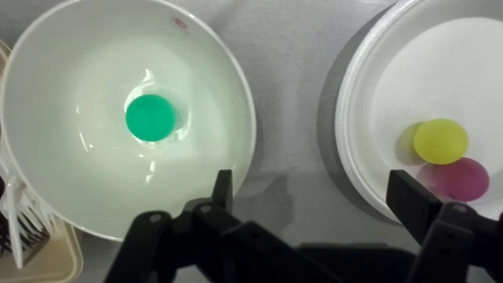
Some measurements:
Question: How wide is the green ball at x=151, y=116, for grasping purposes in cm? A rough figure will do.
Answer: ~4cm.

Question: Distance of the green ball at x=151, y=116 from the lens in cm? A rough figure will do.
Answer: ~25cm.

